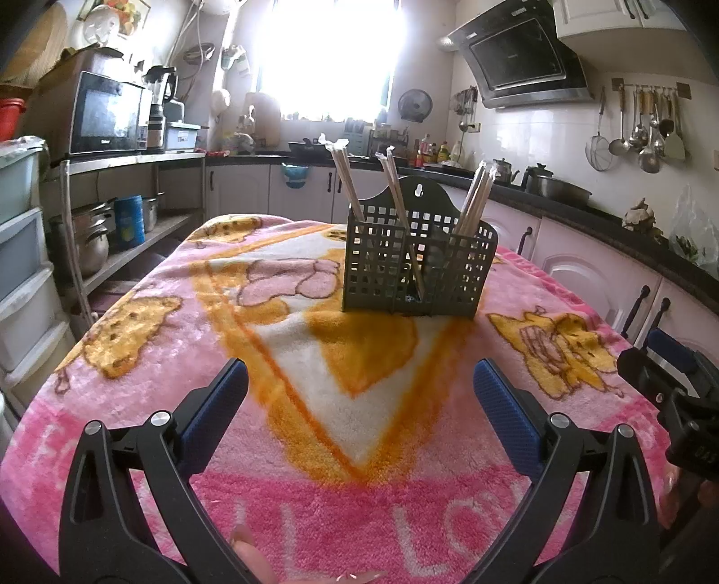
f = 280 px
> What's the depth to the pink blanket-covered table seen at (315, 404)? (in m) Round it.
0.20 m
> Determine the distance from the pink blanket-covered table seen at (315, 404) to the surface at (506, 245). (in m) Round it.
0.79 m
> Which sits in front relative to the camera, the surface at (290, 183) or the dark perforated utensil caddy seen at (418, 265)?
the dark perforated utensil caddy seen at (418, 265)
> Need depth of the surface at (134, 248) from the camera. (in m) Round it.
0.80 m
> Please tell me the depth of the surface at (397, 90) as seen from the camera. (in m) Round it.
1.87 m
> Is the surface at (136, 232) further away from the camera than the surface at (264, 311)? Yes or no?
yes
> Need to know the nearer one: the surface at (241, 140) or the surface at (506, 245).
the surface at (506, 245)
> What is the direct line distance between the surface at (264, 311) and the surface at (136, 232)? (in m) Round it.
0.93 m
